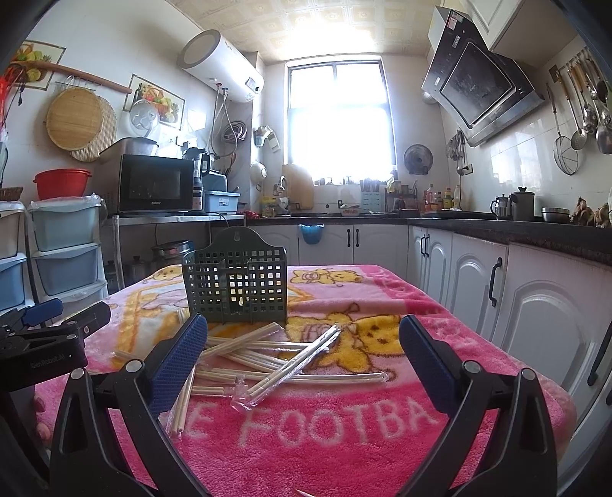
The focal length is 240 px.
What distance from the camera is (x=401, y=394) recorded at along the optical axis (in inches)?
7.49

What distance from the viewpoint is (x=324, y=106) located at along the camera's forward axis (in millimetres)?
2228

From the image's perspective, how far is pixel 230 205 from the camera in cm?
170.1

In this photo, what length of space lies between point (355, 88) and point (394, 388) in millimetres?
2798

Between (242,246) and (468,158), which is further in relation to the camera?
(468,158)

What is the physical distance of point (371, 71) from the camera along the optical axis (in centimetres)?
205.3

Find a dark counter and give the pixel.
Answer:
(517, 237)

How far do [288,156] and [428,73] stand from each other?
1654 mm

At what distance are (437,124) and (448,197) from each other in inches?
33.90

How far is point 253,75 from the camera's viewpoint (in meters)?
1.665

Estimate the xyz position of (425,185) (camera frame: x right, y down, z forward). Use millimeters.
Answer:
(1146, -620, 1947)

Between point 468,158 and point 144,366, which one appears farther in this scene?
point 468,158

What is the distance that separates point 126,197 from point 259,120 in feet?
5.967

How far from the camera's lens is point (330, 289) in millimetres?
564

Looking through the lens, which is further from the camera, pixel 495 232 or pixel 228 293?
pixel 495 232

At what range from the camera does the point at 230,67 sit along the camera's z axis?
4.508 feet

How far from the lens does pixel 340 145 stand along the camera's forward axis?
2233 millimetres

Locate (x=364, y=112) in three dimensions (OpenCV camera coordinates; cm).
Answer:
(65.0, -148.2, 213.5)
